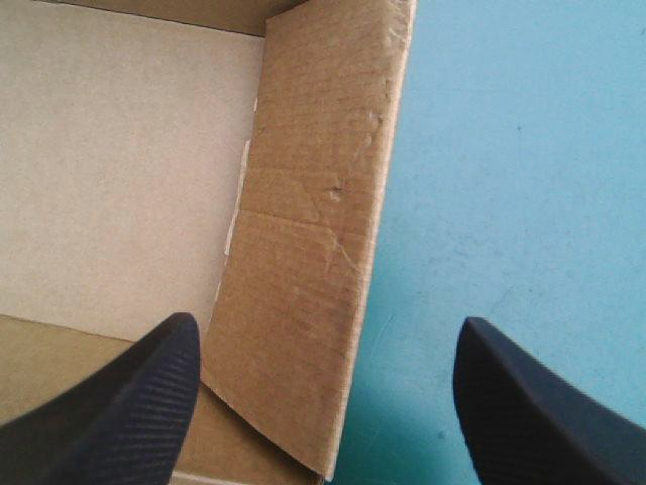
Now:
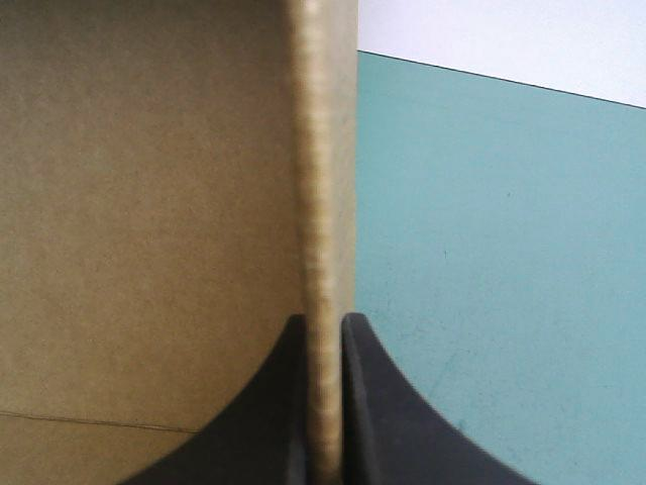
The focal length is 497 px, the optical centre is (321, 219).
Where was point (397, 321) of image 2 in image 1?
[420, 236]
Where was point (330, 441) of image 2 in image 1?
moved
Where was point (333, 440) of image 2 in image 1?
moved
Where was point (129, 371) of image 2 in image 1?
out of view
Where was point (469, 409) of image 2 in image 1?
hidden
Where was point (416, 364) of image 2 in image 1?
[443, 304]
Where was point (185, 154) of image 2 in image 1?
out of view
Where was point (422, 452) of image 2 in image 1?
on the gripper
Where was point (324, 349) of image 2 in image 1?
moved
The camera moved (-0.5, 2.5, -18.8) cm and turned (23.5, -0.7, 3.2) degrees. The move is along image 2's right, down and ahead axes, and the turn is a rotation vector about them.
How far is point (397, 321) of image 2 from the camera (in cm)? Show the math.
Same point in image 1: (420, 236)
Lens distortion: small
Without the rotation = (420, 236) rotated by (-23.5, 0.7, -3.2) degrees = (444, 449)
Disparity in y = 449 − 321 = 128 px
Pixels from centre = 449 − 219 = 230 px
Depth = (focal length × move down − pixels from centre × move ahead) / disparity = (497 × 2.5 − 230 × (-18.8)) / 128 = (1242.5 − (-4324)) / 128 = 5566.5 / 128 = 43.5 cm
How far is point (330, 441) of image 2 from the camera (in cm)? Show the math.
Same point in image 1: it moved, so can't triangulate
Depth ≈ 9.3 cm
